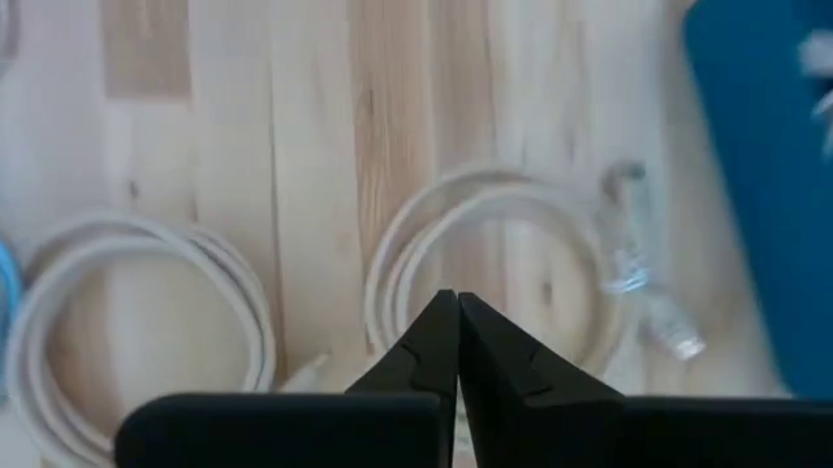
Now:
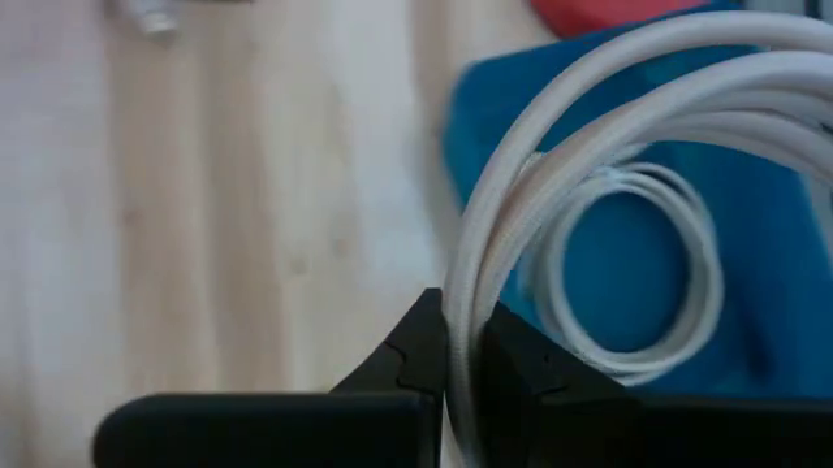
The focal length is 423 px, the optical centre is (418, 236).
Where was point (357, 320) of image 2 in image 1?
[582, 219]
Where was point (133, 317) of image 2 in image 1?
[368, 199]
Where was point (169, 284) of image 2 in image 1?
[401, 168]
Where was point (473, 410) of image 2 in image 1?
on the gripper
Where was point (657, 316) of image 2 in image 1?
out of view
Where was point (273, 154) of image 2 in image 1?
[505, 40]
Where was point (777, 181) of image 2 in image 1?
out of view
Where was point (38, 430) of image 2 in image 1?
[287, 297]
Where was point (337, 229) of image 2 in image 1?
[566, 122]
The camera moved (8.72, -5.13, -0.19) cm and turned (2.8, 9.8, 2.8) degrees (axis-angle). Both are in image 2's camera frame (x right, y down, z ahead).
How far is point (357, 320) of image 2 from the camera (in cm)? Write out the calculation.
Match in image 1: (582, 219)
Lens distortion: small
Without the rotation = (582, 219) rotated by (-2.8, -9.8, -2.8) degrees = (503, 234)
Shift in x = 503 - 357 = 146 px
Pixels from centre = 503 - 418 = 85 px
Depth = (focal length * move right - pixels from centre * move ahead) / shift = (423 * 8.72 - 85 * (-0.19)) / 146 = (3688.56 - (-16.15)) / 146 = 3704.71 / 146 = 25.4 cm
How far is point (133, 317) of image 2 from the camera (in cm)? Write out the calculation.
Match in image 1: (368, 199)
Lens distortion: small
Without the rotation = (368, 199) rotated by (-2.8, -9.8, -2.8) degrees = (291, 223)
Shift in x = 291 - 133 = 158 px
Pixels from centre = 291 - 418 = -127 px
Depth = (focal length * move right - pixels from centre * move ahead) / shift = (423 * 8.72 - (-127) * (-0.19)) / 158 = (3688.56 - 24.13) / 158 = 3664.43 / 158 = 23.2 cm
